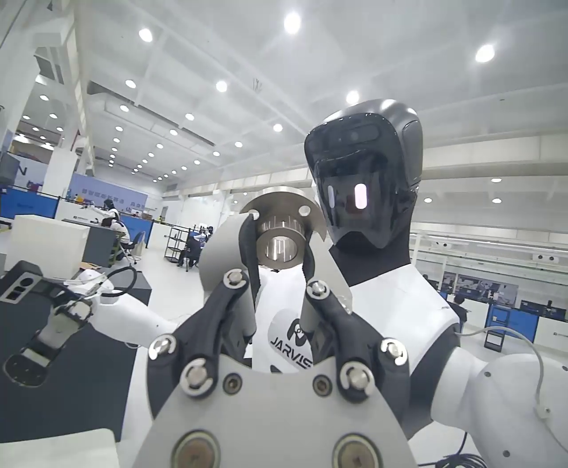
Query: Depth to point [439, 328], please. I need it in m. Number only.
Result: 0.24
Query: Between point [442, 384] and point [439, 328], what's the distance? I need it in m. Number only.
Result: 0.06
Query: How far away from the viewer does point [162, 360] sit? I need it in m. Number only.
Result: 0.07
